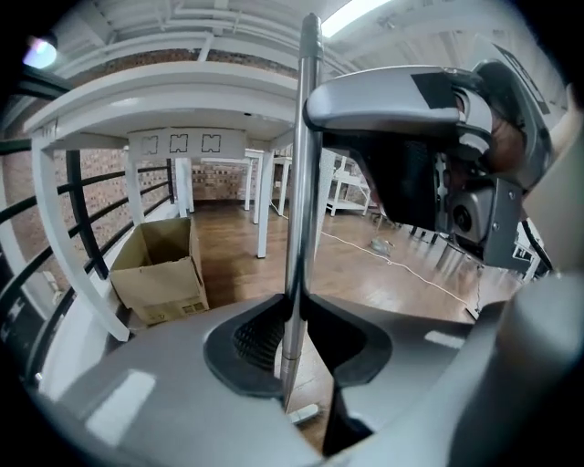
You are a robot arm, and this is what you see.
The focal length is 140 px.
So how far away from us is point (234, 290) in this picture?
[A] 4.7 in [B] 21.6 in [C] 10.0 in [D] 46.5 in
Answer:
B
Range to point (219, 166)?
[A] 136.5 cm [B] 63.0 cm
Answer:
A
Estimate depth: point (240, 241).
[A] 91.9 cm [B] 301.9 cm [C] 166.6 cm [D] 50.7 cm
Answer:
A
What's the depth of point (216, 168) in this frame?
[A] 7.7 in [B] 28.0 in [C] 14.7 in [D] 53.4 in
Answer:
D
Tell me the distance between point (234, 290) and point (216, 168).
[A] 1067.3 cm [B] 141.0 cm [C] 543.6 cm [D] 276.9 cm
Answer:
B
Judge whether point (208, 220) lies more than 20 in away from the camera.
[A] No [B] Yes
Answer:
B
